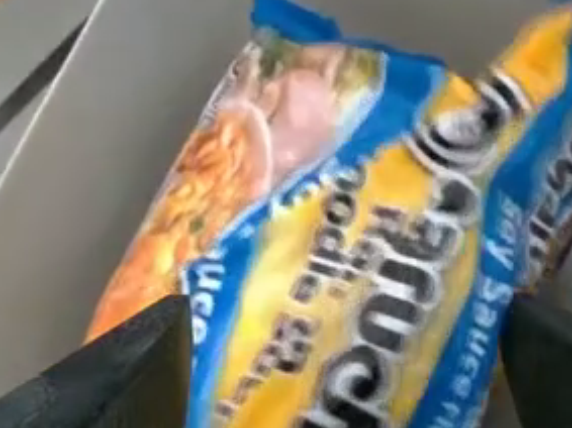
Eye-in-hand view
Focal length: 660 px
What's the depth to the pale grey bin at [429, 17]? Give it in centimeters. Return JSON. Answer: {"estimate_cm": 17.5}
Work out how far point [168, 67] is from the camera's viewpoint. Give it in centimeters. Return JSON. Answer: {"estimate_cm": 19.6}
Say the depth of point [211, 271]. Give it in centimeters. Return JSON. Answer: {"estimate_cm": 14.4}
Point [425, 31] is how far from the camera? Give it in centimeters. Return JSON. Answer: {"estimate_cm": 18.0}
